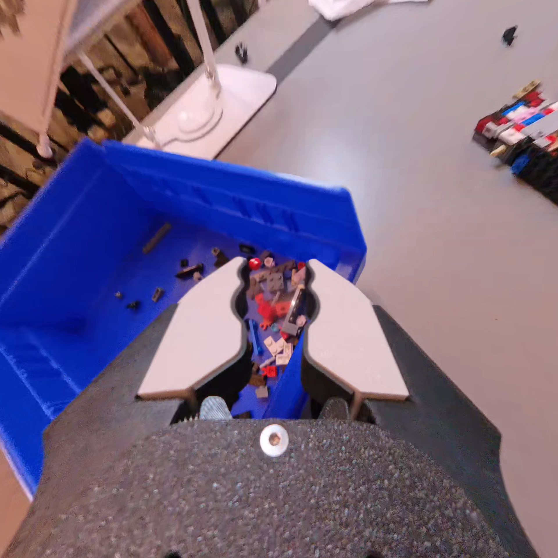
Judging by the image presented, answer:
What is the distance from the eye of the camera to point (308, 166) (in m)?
0.272

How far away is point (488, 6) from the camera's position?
0.888 ft

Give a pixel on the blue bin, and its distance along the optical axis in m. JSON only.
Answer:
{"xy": [181, 193], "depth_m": 0.231}

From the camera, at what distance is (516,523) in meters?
0.042

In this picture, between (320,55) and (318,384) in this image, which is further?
(320,55)

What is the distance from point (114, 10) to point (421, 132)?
30.7 centimetres

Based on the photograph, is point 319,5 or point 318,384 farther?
point 319,5

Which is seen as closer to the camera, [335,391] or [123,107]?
[335,391]

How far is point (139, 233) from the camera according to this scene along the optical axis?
31.2 cm

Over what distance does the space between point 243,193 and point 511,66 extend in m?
0.306

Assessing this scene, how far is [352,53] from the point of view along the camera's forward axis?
0.315 m

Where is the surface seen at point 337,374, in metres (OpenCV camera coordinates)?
(0.017, 0.027, 0.067)

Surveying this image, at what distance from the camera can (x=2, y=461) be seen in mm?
255

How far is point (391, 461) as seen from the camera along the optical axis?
0.046 m

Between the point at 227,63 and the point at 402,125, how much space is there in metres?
0.336

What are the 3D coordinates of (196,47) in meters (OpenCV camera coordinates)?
(-0.708, -1.979, 2.004)

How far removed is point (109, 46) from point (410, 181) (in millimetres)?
3878

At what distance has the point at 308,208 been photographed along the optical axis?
15.1cm
